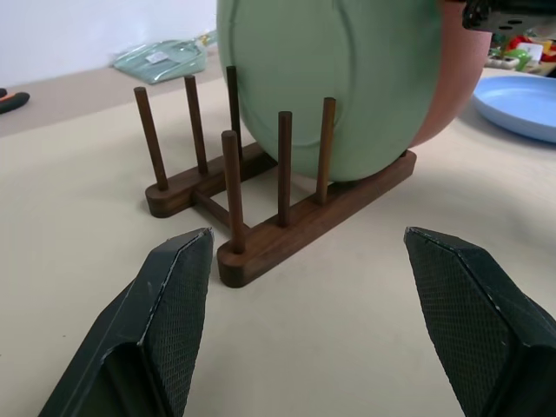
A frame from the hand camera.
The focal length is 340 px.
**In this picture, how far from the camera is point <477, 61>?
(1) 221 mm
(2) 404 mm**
(1) 221 mm

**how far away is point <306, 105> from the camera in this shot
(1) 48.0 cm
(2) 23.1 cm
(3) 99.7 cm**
(2) 23.1 cm

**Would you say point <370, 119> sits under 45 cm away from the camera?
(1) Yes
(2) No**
(1) Yes

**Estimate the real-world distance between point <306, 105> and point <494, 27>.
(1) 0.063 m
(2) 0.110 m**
(2) 0.110 m

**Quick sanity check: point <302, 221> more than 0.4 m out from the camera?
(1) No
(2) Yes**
(1) No

